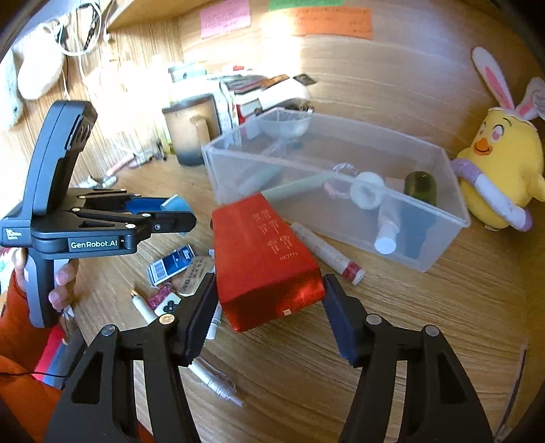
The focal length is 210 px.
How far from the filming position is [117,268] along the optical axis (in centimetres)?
19.5

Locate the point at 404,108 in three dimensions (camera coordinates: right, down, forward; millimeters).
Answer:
(235, -202, 265)

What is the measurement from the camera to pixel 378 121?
0.309 meters

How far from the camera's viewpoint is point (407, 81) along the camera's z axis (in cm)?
22.9

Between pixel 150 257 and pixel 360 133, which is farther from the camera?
pixel 360 133

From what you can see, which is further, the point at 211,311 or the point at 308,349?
the point at 308,349

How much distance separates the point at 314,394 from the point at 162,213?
17.7 cm

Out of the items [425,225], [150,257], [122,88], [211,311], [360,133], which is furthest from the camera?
[122,88]

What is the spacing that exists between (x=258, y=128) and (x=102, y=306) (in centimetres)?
29.2

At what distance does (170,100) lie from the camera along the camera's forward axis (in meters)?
0.315

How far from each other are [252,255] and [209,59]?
0.516 metres

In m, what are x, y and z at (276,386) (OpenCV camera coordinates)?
(0.005, 0.110, 0.113)

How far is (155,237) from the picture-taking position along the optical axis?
22.7 centimetres

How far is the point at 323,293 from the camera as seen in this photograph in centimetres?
10.6

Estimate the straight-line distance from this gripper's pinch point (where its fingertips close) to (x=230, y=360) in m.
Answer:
0.068

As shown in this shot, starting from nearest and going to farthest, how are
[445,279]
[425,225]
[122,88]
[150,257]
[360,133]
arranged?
[425,225], [445,279], [150,257], [360,133], [122,88]

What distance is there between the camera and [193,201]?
0.878ft

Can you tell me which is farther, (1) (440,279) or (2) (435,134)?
(2) (435,134)

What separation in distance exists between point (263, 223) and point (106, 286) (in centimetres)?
19.2

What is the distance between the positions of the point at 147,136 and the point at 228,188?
37.1 cm

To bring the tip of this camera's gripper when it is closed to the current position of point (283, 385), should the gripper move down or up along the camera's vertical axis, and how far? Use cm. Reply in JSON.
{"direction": "down", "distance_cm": 7.2}

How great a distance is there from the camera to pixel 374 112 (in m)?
0.303

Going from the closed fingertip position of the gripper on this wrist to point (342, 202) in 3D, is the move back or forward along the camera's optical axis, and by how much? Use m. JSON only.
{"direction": "forward", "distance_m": 0.035}

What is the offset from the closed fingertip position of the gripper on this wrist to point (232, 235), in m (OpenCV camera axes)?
(-0.026, -0.030, 0.018)

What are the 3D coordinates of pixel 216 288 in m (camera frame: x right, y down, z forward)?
(-0.028, 0.033, 0.107)

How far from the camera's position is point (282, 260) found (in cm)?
11.4

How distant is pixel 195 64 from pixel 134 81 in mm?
165
